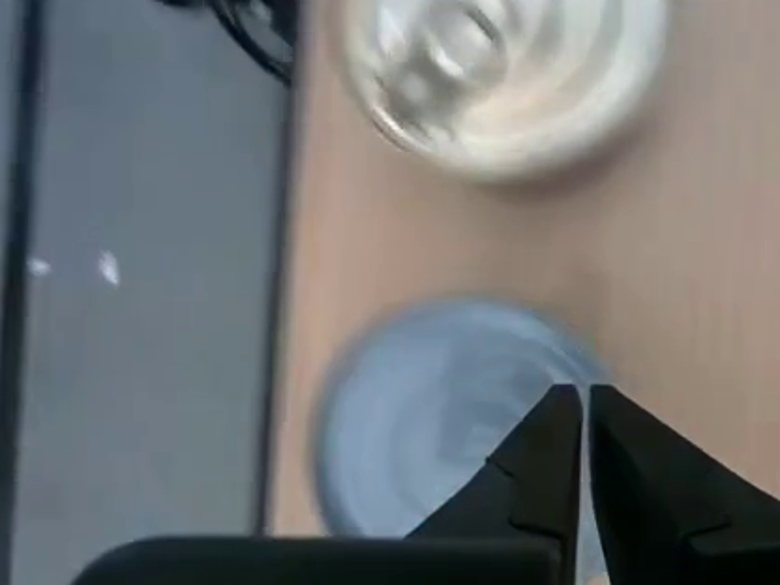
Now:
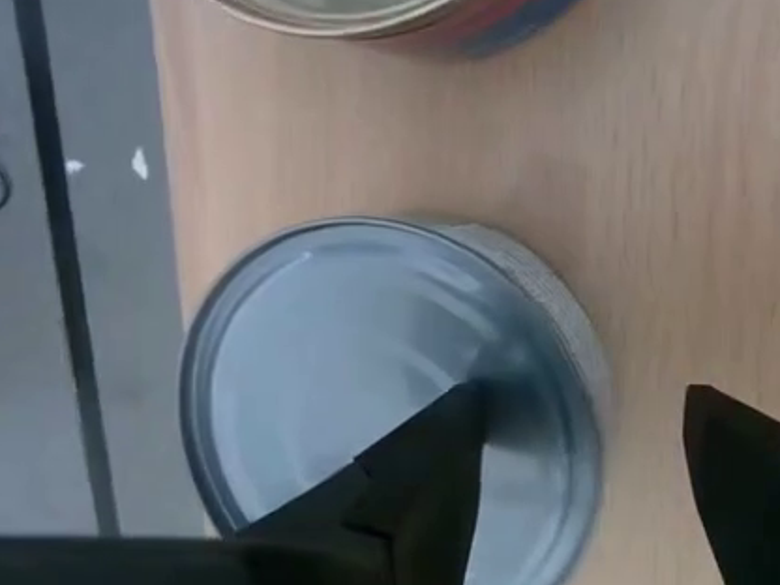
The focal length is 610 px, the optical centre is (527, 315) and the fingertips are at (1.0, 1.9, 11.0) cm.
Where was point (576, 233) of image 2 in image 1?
[599, 322]
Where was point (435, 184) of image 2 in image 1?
[496, 281]
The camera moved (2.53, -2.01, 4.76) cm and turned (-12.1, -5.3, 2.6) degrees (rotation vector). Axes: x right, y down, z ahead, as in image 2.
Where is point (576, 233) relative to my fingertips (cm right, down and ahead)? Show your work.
In image 1: (599, 322)
Lens distortion: small
Corrected for the turn = (599, 322) rotated by (12.1, 5.3, -2.6) degrees = (657, 186)
Parallax in x = 657 - 576 = 81 px
Pixels from centre = 657 - 527 = 130 px
Depth = (focal length · move right - pixels from centre · move ahead) / parallax = (610 · 2.53 - 130 · 4.76) / 81 = (1543.3 - 618.8) / 81 = 924.5 / 81 = 11.4 cm
Right of the camera = (x - centre x) · depth / focal length = (576 - 527) · 11.4 / 610 = 0.9 cm
Down from the camera = (y - centre y) · depth / focal length = (233 - 315) · 11.4 / 610 = -1.5 cm
Offset = (right, down, depth) - fingertips = (0.9, -1.5, 11.4) - (1.0, 1.9, 11.0) = (-0.1, -3.4, 0.4) cm
If I closed now, would that point be between the fingertips? no
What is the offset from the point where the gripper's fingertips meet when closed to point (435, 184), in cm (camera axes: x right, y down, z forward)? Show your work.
In image 1: (496, 281)
Lens distortion: small
Corrected for the turn = (496, 281) rotated by (12.1, 5.3, -2.6) degrees = (548, 148)
Parallax in x = 548 - 435 = 113 px
Pixels from centre = 548 - 527 = 21 px
Depth = (focal length · move right - pixels from centre · move ahead) / parallax = (610 · 2.53 - 21 · 4.76) / 113 = (1543.3 - 99.96) / 113 = 1443.34 / 113 = 12.8 cm
Right of the camera = (x - centre x) · depth / focal length = (435 - 527) · 12.8 / 610 = -1.9 cm
Down from the camera = (y - centre y) · depth / focal length = (184 - 315) · 12.8 / 610 = -2.7 cm
Offset = (right, down, depth) - fingertips = (-1.9, -2.7, 12.8) - (1.0, 1.9, 11.0) = (-2.9, -4.6, 1.8) cm
If I closed now, would that point be between the fingertips? no
